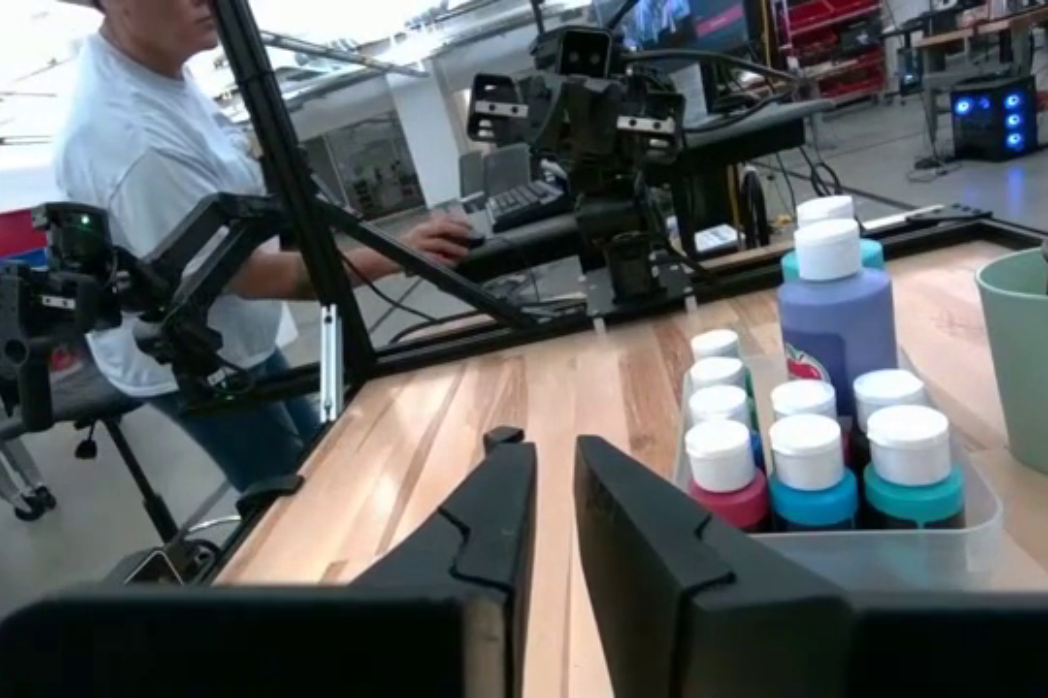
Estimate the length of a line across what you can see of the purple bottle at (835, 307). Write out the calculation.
True size ≈ 9.5 cm
Edge pixels: (826, 222), (849, 424)
Size in the image = √((849 − 826)² + (424 − 222)²) = 203 px
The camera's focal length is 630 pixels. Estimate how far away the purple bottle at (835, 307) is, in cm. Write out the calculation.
Depth = focal length × true size ÷ size in the image = 630 × 9.5 ÷ 203 = 29.5 cm
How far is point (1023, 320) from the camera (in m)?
0.307
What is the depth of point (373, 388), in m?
0.774
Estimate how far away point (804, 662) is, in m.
0.040
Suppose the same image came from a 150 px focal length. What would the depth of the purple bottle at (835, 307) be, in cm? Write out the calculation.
Depth = focal length × true size ÷ size in the image = 150 × 9.5 ÷ 203 = 7.0 cm
